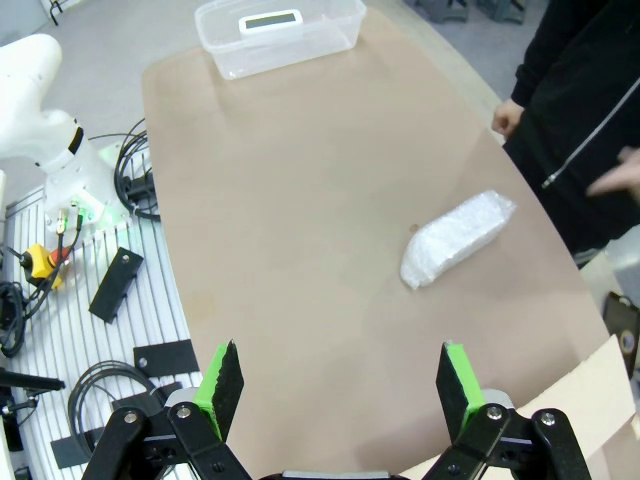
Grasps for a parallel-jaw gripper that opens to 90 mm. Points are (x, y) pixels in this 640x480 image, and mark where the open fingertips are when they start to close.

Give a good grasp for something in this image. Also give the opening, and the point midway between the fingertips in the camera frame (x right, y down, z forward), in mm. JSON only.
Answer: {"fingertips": [[445, 211], [476, 256]], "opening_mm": 77, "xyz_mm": [193, -21, 473]}

